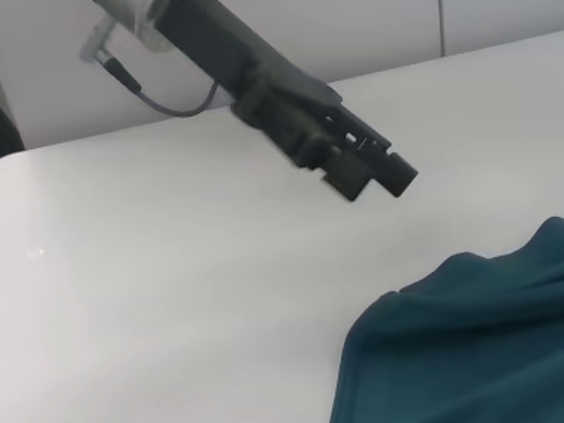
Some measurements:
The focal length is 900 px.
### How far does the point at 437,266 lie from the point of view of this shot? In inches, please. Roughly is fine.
About 23in

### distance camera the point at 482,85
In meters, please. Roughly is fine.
About 0.79m

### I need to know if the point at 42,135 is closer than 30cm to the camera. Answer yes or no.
No

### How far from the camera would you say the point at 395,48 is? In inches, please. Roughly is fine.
About 34in

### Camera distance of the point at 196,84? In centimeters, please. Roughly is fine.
About 85cm

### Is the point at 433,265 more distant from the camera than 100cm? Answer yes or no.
No

